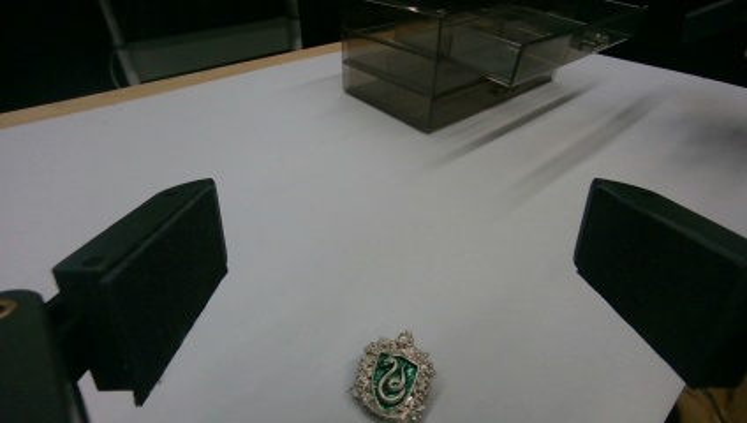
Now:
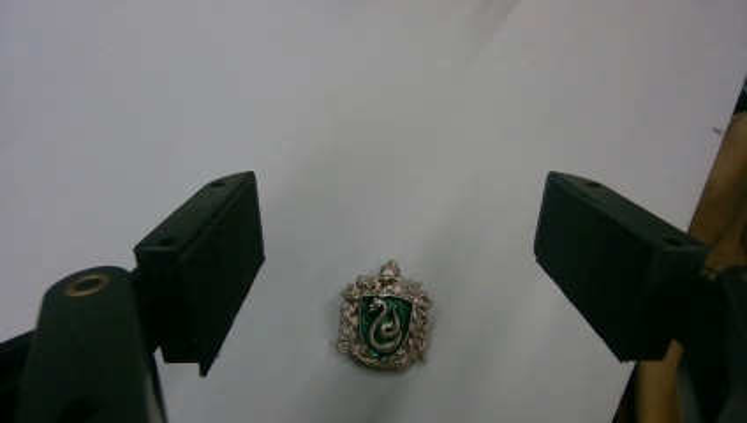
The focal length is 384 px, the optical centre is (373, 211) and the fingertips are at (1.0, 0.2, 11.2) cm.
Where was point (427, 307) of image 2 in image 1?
[430, 374]
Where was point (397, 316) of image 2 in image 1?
[404, 375]
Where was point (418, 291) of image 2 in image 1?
[425, 359]
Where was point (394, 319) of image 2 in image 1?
[401, 376]
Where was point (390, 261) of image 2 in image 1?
[407, 331]
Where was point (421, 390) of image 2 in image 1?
out of view
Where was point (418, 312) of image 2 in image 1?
[422, 376]
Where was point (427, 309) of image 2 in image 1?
[431, 376]
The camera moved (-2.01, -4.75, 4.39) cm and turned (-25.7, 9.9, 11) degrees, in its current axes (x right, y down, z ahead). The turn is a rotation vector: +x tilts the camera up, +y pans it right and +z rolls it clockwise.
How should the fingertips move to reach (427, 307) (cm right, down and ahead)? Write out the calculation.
In image 1: (430, 374)
Lens distortion: small
Corrected for the turn = (430, 374) rotated by (25.7, -9.9, -11) degrees = (372, 186)
Disparity in y = 186 - 307 = -121 px
Pixels from centre = 186 - 211 = -25 px
Depth = (focal length * move down - pixels from centre * move ahead) / disparity = (384 * (-4.75) - (-25) * 4.39) / (-121) = (-1824 - (-109.75)) / (-121) = -1714.25 / (-121) = 14.2 cm
Right of the camera = (x - centre x) * depth / focal length = (427 - 373) * 14.2 / 384 = 2.0 cm
Down from the camera = (y - centre y) * depth / focal length = (307 - 211) * 14.2 / 384 = 3.5 cm
Offset = (right, down, depth) - fingertips = (2.0, 3.5, 14.2) - (1.0, 0.2, 11.2) = (1.0, 3.3, 3.0) cm
Between the fingers? no
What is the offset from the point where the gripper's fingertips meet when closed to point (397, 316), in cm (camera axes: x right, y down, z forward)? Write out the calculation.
In image 1: (404, 375)
Lens distortion: small
Corrected for the turn = (404, 375) rotated by (25.7, -9.9, -11) degrees = (349, 192)
Disparity in y = 192 - 316 = -124 px
Pixels from centre = 192 - 211 = -19 px
Depth = (focal length * move down - pixels from centre * move ahead) / disparity = (384 * (-4.75) - (-19) * 4.39) / (-124) = (-1824 - (-83.41)) / (-124) = -1740.59 / (-124) = 14.0 cm
Right of the camera = (x - centre x) * depth / focal length = (397 - 373) * 14.0 / 384 = 0.9 cm
Down from the camera = (y - centre y) * depth / focal length = (316 - 211) * 14.0 / 384 = 3.8 cm
Offset = (right, down, depth) - fingertips = (0.9, 3.8, 14.0) - (1.0, 0.2, 11.2) = (-0.1, 3.6, 2.8) cm
Between the fingers? no
